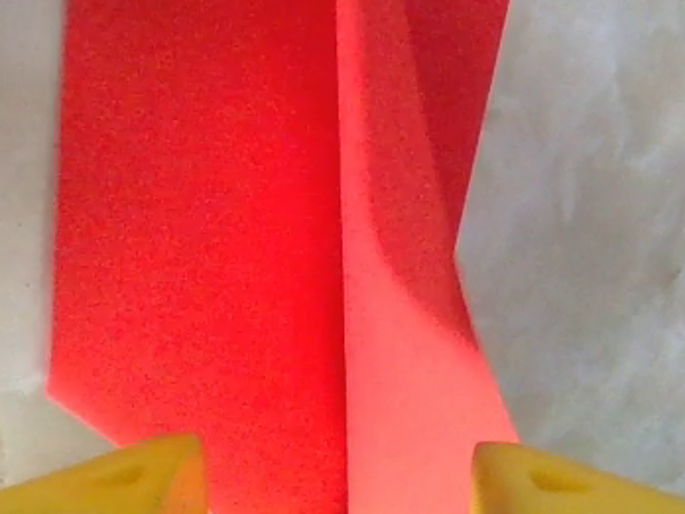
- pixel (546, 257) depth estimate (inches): 9
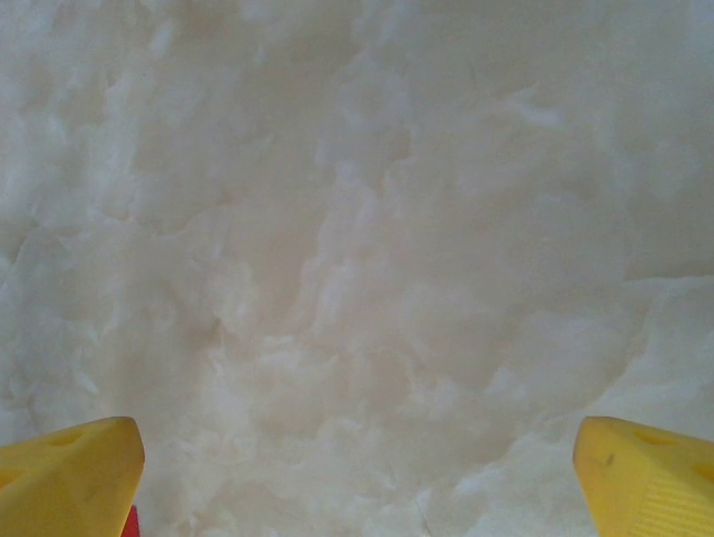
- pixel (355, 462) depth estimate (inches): 6
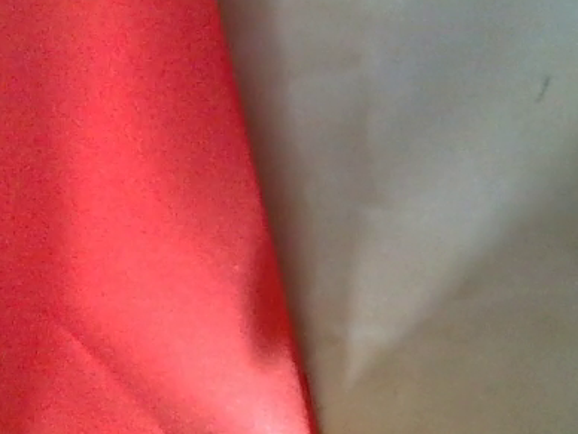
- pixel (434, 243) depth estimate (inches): 3
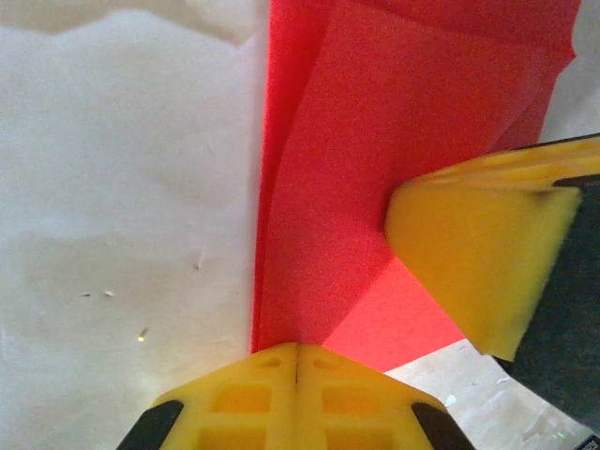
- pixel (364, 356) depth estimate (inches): 4
